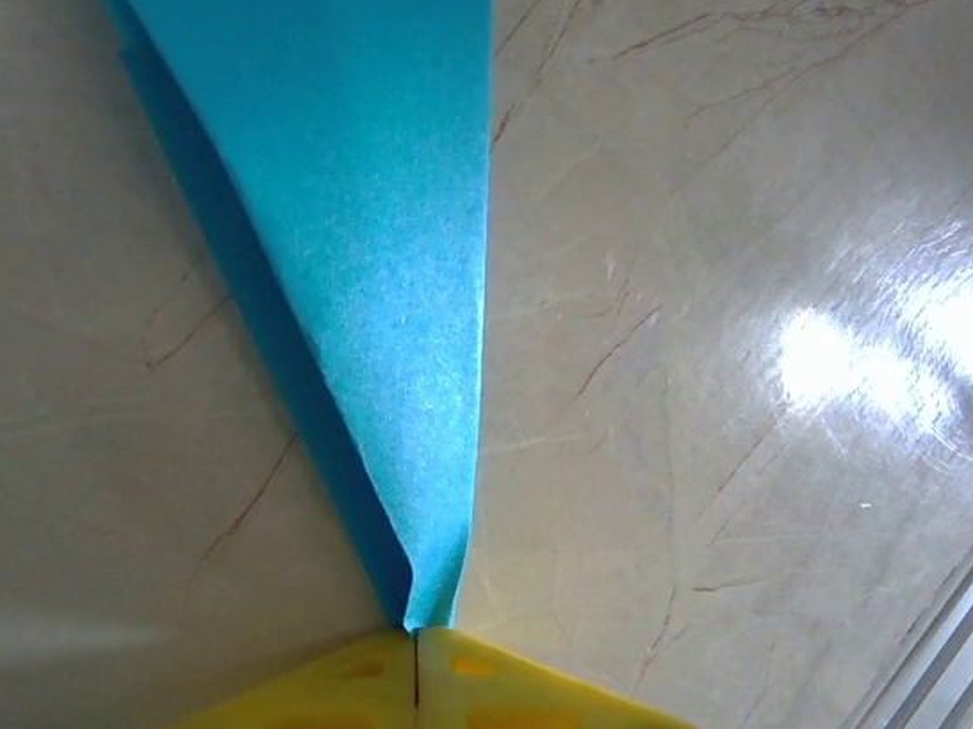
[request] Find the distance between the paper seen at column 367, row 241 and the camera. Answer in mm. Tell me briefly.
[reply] That's 75 mm.
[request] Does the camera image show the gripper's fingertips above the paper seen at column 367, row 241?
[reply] No.
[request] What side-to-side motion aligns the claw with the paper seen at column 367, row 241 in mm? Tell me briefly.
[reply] It comes to 5 mm to the left.
